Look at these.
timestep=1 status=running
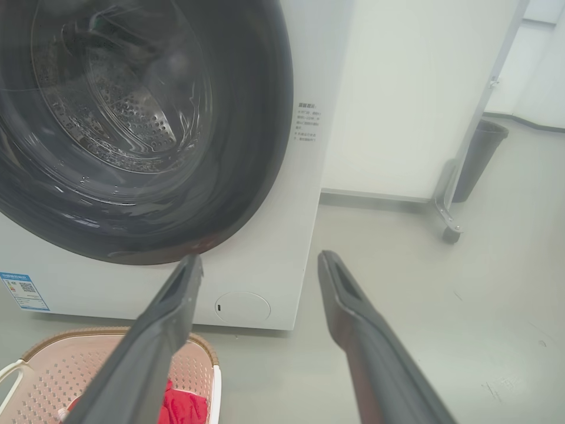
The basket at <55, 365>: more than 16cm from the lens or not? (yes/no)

yes

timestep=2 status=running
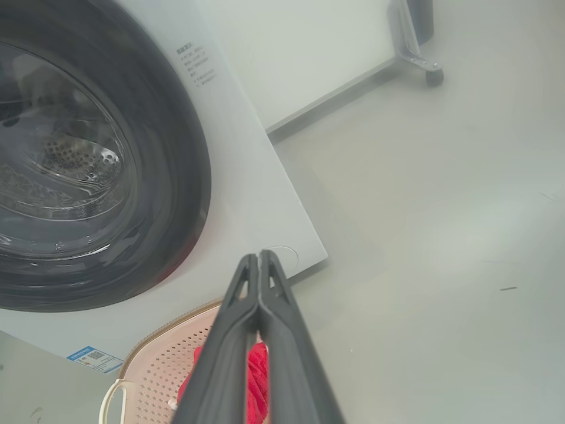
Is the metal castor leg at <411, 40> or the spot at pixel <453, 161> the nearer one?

the spot at pixel <453, 161>

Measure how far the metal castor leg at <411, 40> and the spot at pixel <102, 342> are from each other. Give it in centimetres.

117.6cm

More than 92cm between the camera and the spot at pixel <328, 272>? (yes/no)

no

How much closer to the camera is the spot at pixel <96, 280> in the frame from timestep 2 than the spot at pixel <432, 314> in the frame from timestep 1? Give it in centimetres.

23.2cm

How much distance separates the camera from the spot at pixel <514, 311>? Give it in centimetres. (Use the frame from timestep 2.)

41.7cm

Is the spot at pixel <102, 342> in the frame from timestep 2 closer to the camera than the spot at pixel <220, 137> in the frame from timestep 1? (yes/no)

no

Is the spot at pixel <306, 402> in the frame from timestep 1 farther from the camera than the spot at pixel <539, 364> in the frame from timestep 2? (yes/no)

yes

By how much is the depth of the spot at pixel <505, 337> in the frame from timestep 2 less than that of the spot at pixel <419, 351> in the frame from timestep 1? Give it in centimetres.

19.9cm

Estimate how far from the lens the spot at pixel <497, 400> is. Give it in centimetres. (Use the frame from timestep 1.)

50.9cm

